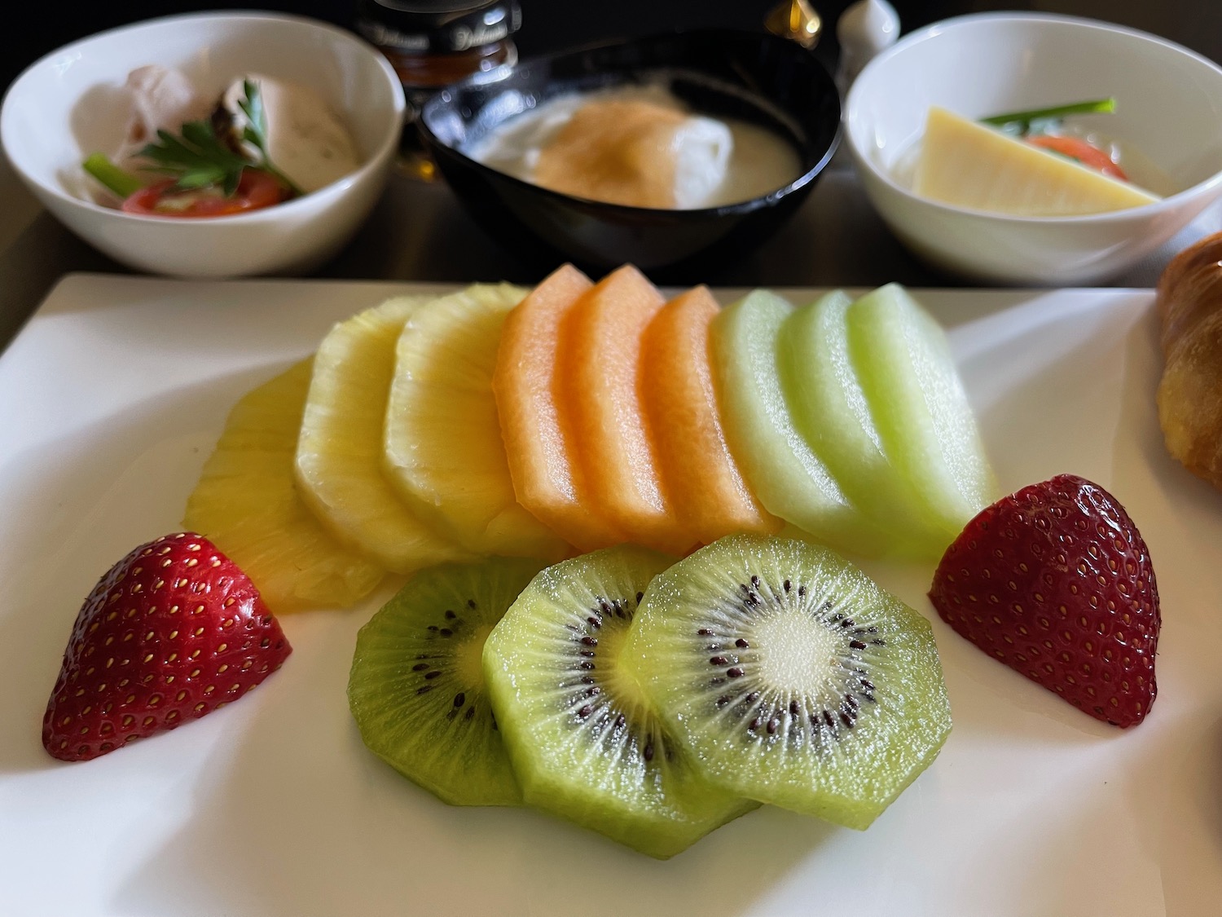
- which is deeper the cantaloupe slice at column 618, row 408 or the black bowl at column 696, row 82
Options: the cantaloupe slice | the black bowl
- the black bowl
- Determine the physical width of the kiwi slice at column 792, row 675.
Options: 9 cm | 5 cm
- 5 cm
- Find the real distance, not the image one, between the black bowl at column 696, row 82 and the kiwi slice at column 792, row 675.
Options: 36 cm | 167 cm | 17 cm | 77 cm
- 17 cm
- How long is the black bowl at column 696, row 82 in reality?
Options: 27 cm | 9 cm | 15 cm
- 9 cm
- Give me the range from the camera to the pineapple slice at column 459, row 425.
Options: 24 cm | 16 cm | 36 cm | 11 cm
- 24 cm
